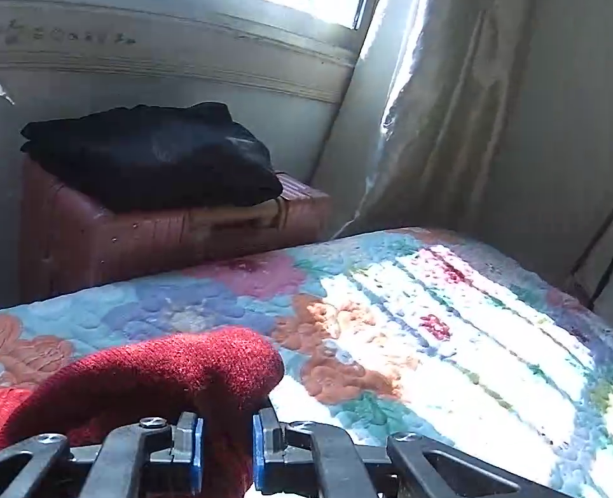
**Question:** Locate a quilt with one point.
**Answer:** (456, 340)

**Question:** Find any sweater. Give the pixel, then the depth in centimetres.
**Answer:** (170, 372), 12 cm

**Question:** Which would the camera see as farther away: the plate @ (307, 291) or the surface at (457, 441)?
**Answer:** I don't see any plate in this image.

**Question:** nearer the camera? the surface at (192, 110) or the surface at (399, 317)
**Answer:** Pretty sure it's the surface at (399, 317).

